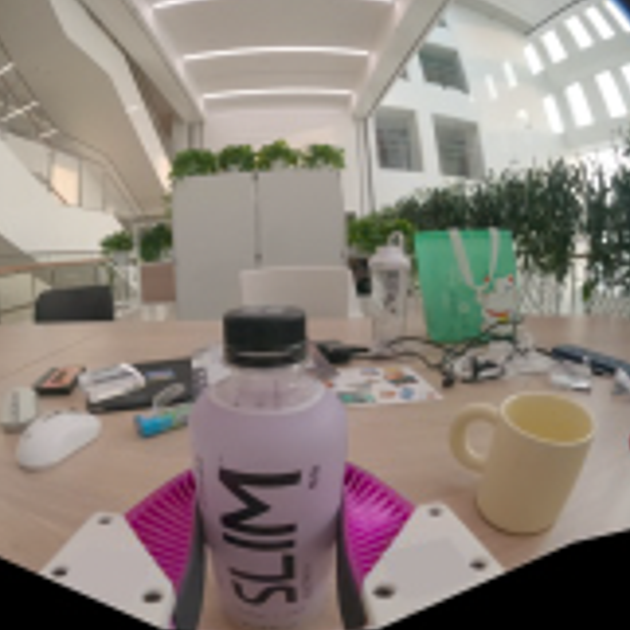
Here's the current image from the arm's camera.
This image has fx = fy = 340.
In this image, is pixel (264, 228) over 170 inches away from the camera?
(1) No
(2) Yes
(1)
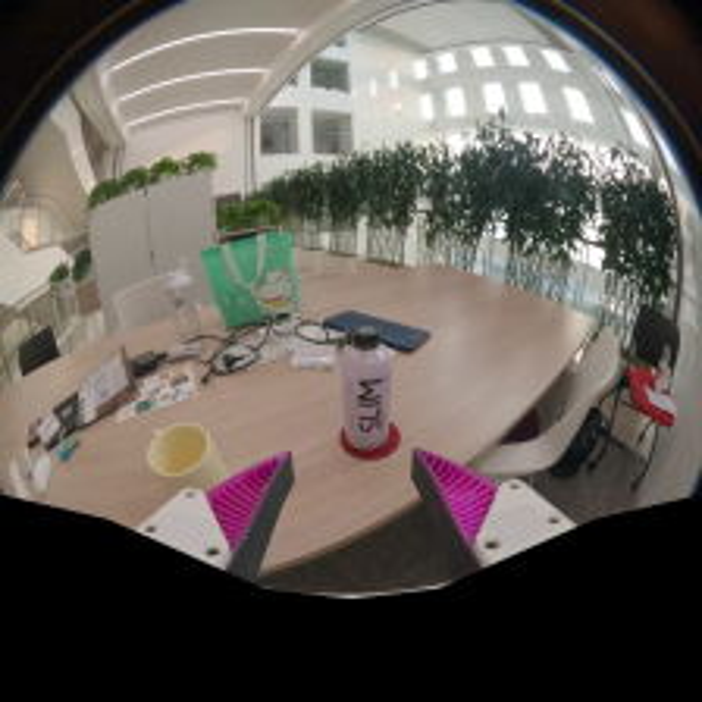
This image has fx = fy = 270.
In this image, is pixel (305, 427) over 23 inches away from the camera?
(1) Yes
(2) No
(2)
